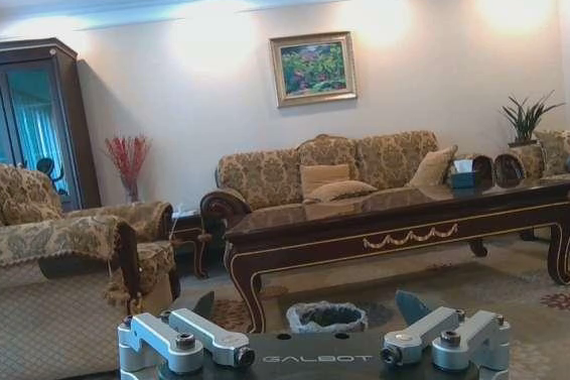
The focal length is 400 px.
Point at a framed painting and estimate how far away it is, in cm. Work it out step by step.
Location: (313, 69)
Edges: (274, 73), (353, 63)
Apparent size = sqrt((353 - 274)^2 + (73 - 63)^2) = 80 px
Real size: about 78.3 cm
Depth = focal length * real size / apparent size = 400 * 78.3 / 80 = 391.5 cm
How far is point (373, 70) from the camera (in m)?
3.920
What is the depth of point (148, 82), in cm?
374.0
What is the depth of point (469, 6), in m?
3.963
